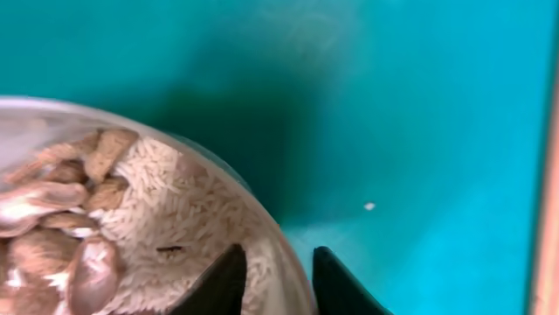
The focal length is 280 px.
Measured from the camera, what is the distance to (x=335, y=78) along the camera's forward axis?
101 millimetres

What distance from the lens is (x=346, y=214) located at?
113 mm

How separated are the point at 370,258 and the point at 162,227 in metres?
0.083

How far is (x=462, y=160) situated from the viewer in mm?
110

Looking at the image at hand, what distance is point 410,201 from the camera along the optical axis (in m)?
0.113

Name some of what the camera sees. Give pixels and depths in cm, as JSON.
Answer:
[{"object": "white crumb", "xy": [369, 207], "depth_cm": 11.2}, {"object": "bowl", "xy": [208, 164], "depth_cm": 10.0}, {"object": "teal tray", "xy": [402, 97], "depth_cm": 10.3}]

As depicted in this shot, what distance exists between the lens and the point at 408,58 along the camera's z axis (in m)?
0.100

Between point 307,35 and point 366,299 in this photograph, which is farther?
point 307,35

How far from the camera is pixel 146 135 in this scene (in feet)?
0.320

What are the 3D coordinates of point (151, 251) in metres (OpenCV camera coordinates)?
(-0.048, 0.035, 0.105)

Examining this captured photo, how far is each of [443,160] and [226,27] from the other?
0.308ft

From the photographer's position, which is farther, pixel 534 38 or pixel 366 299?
pixel 534 38

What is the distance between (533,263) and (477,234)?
3.0cm

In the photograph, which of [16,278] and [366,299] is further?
[16,278]

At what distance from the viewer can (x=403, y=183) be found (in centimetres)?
11.1

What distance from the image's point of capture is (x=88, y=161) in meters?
0.097

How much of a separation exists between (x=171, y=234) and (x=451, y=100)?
0.374 ft

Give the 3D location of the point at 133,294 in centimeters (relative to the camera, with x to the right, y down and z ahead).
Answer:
(-5.5, 5.1, 10.5)
